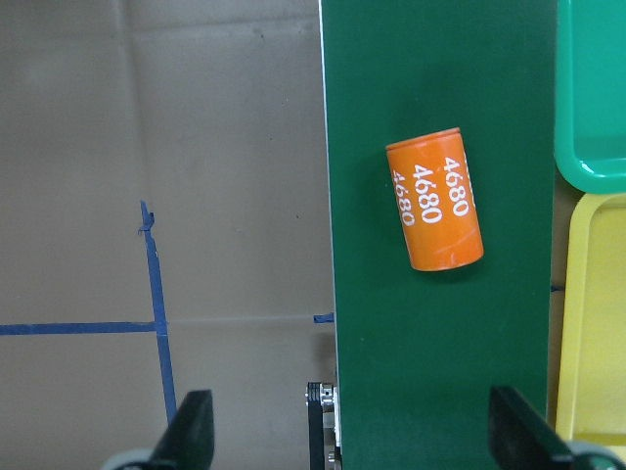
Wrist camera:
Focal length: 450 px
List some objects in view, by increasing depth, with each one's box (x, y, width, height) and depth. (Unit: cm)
orange cylindrical battery: [386, 128, 98, 143], 27.6 cm
green conveyor belt: [322, 0, 234, 470], 32.1 cm
green plastic tray: [556, 0, 70, 194], 35.2 cm
yellow plastic tray: [557, 194, 69, 265], 39.4 cm

